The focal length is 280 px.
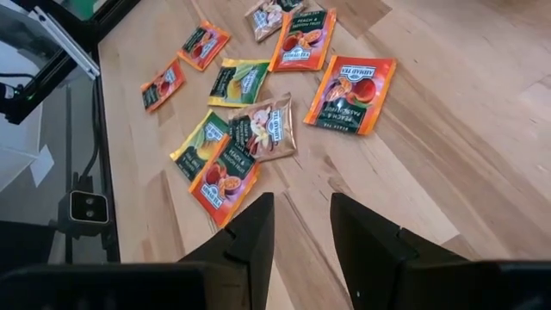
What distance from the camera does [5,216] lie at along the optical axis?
2.502 m

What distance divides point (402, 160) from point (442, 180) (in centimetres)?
3.1

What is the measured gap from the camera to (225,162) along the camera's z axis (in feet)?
0.967

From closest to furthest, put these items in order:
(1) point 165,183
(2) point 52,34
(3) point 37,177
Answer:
(1) point 165,183
(2) point 52,34
(3) point 37,177

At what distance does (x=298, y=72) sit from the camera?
299mm

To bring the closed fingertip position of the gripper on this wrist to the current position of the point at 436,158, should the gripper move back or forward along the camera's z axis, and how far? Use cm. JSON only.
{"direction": "forward", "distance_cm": 9.7}

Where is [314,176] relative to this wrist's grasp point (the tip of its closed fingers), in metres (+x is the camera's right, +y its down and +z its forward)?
(0.019, 0.000, 0.139)

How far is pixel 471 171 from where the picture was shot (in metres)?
0.193

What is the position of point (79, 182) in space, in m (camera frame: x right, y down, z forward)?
(-0.269, 0.036, 0.370)

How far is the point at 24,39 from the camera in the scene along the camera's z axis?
2111mm

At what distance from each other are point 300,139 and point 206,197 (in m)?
0.117

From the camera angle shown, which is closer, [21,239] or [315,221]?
[315,221]

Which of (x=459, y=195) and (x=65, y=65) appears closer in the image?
(x=459, y=195)

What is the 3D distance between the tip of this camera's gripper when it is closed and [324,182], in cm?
13.5

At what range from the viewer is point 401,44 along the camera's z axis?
253mm

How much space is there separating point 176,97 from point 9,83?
1.691ft

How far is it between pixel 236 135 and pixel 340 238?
0.225 meters

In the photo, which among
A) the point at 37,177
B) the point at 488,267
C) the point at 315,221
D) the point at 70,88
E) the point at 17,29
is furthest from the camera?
the point at 37,177

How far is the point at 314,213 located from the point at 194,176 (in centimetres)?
14.9

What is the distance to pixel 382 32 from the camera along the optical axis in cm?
26.7

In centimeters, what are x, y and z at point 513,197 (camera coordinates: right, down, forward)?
(14.9, 2.7, 17.7)

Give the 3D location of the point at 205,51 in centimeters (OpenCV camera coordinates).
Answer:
(-10.6, -14.6, 39.0)

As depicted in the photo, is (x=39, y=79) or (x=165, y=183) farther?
(x=39, y=79)

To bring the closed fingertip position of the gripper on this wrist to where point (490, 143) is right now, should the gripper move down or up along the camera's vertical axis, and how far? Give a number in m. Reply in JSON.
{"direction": "up", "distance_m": 0.027}

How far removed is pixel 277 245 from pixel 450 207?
13.6 cm

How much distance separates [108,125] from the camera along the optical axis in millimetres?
451

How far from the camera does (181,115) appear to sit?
0.370m
